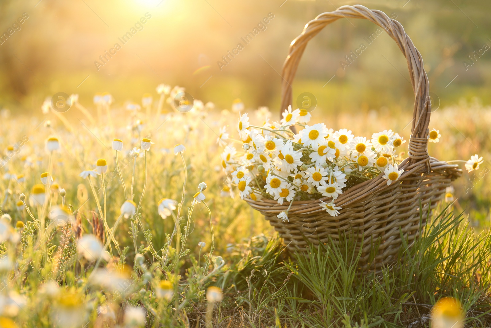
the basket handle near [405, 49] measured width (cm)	19.7
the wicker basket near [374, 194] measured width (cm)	28.6
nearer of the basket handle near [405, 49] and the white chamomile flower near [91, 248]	white chamomile flower
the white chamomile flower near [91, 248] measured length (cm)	3.2
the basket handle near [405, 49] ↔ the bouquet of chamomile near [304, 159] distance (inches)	7.5
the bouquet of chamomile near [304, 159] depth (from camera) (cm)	54.9
